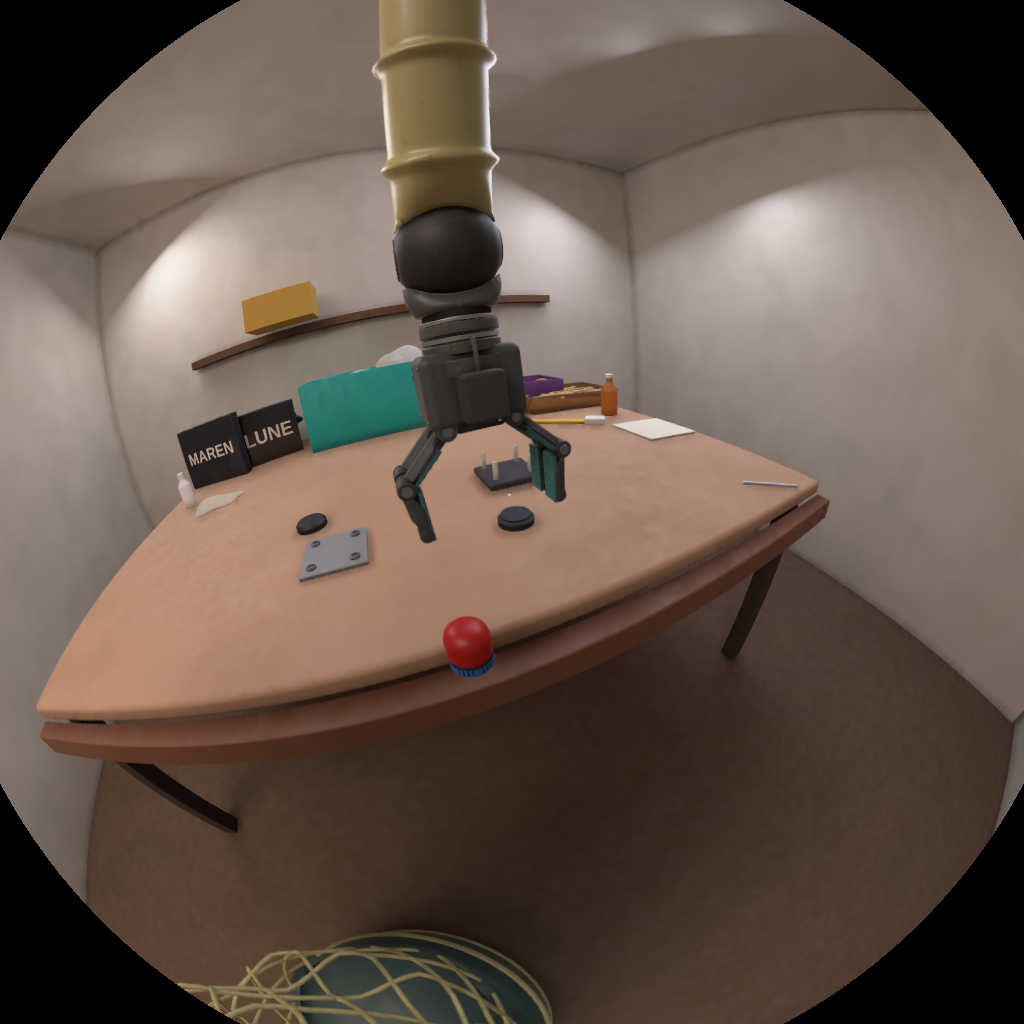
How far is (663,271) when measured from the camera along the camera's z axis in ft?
6.239

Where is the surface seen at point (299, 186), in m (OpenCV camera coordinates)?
(-1.254, -1.921, 1.132)

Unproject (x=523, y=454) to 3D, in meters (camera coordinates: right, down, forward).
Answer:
(0.034, -0.172, 1.036)

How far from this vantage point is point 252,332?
1276 millimetres

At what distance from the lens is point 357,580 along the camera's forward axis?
0.547 metres

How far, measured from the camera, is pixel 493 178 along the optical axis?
1532mm

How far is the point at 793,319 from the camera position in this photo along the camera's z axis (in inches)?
47.80

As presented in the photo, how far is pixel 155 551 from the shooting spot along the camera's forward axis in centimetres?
67.4

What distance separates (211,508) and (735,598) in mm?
2203

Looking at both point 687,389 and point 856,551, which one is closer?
point 856,551

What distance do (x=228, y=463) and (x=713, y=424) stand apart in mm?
2736

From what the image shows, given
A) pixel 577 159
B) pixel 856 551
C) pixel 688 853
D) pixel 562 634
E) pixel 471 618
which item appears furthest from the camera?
pixel 577 159

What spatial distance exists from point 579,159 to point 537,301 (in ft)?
4.196

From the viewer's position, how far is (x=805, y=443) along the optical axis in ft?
4.589

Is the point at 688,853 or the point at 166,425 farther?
the point at 166,425

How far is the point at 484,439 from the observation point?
121.4cm

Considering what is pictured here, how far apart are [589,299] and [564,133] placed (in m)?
1.257

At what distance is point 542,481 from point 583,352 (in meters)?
2.336

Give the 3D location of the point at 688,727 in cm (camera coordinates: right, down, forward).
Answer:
(58.6, 71.5, 90.3)

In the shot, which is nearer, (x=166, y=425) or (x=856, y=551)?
(x=856, y=551)

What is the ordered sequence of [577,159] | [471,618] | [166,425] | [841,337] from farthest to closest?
1. [577,159]
2. [166,425]
3. [841,337]
4. [471,618]

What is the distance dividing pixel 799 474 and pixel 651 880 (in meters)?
1.215

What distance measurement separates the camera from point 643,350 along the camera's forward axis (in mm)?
2396
